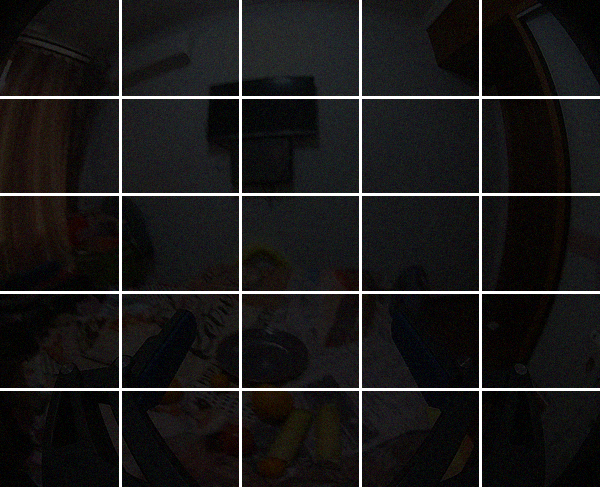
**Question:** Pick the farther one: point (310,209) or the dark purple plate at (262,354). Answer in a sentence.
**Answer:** Point (310,209) is the more distant one.

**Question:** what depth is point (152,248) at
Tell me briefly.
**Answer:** Estimated at 155.2 centimeters.

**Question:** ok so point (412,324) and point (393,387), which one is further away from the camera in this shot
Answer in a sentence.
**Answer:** Point (393,387) is more distant.

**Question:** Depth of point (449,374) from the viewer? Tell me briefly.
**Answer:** 6.1 centimeters or so.

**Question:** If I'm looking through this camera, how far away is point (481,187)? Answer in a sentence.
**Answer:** It's 141.1 centimeters away.

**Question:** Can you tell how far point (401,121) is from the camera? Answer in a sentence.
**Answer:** Point (401,121) sits about 133.9 centimeters away.

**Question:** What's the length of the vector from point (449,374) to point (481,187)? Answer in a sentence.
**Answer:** My estimate is 210.3 centimeters.

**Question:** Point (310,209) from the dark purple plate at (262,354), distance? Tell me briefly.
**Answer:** Somewhere around 117.6 centimeters.

